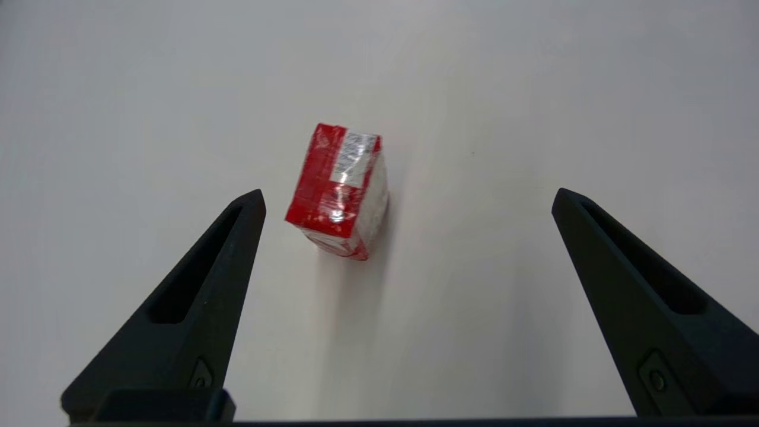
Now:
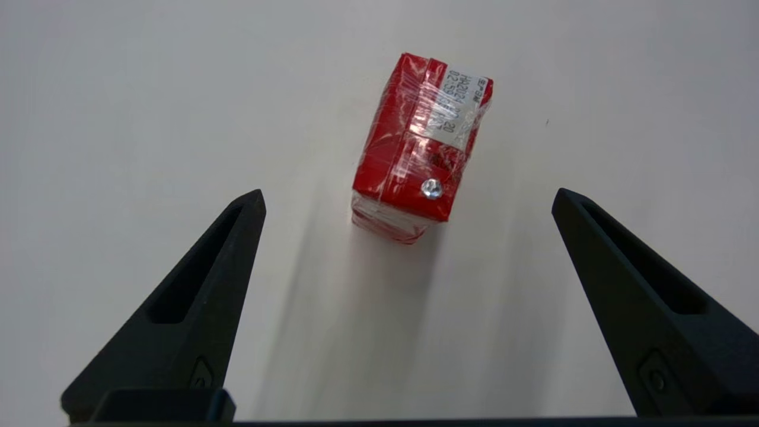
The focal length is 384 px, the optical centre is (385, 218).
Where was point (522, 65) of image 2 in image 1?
[451, 109]
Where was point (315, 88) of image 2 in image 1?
[287, 144]
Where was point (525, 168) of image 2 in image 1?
[458, 193]
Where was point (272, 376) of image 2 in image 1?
[260, 373]
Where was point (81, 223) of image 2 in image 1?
[117, 261]
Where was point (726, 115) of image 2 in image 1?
[629, 133]
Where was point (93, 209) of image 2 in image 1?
[125, 250]
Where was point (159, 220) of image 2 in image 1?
[173, 255]
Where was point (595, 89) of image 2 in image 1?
[514, 122]
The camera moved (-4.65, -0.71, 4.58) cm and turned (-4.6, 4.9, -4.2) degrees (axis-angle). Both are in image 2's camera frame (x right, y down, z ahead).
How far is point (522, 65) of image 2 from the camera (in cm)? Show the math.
Same point in image 1: (451, 109)
Lens distortion: small
Without the rotation = (451, 109) rotated by (4.6, -4.9, 4.2) degrees = (428, 80)
Shift in x = 428 - 522 = -94 px
Pixels from centre = 428 - 385 = 43 px
Depth = (focal length × move right - pixels from centre × move ahead) / shift = (384 × (-4.65) - 43 × 4.58) / (-94) = (-1785.6 - 196.94) / (-94) = -1982.54 / (-94) = 21.1 cm
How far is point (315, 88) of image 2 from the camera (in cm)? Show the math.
Same point in image 1: (287, 144)
Lens distortion: small
Without the rotation = (287, 144) rotated by (4.6, -4.9, 4.2) degrees = (256, 100)
Shift in x = 256 - 315 = -59 px
Pixels from centre = 256 - 385 = -129 px
Depth = (focal length × move right - pixels from centre × move ahead) / shift = (384 × (-4.65) - (-129) × 4.58) / (-59) = (-1785.6 - (-590.82)) / (-59) = -1194.78 / (-59) = 20.3 cm
